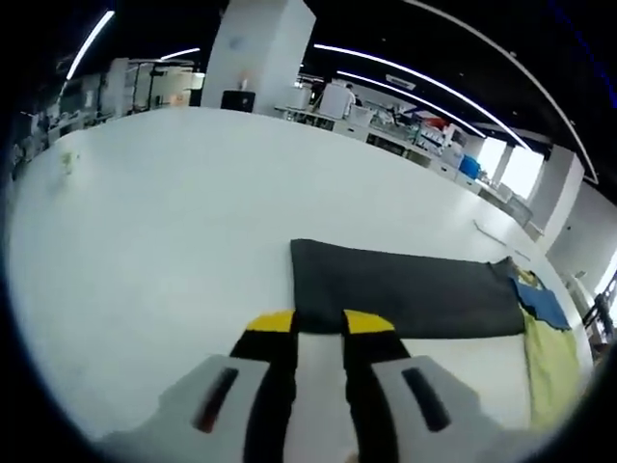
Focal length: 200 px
1. Estimate depth: the surface at (x=298, y=285).
0.145 m
2. Say the depth of the dark grey template seen at (x=406, y=289).
0.167 m
3. Depth ordering question: the surface at (x=276, y=217) in front of the white table seen at (x=174, y=241) relative to the camera?
No
4. What's the depth of the surface at (x=333, y=249) in this frame?
0.191 m
5. Guess how far the surface at (x=319, y=226) is from the lens.
0.219 m
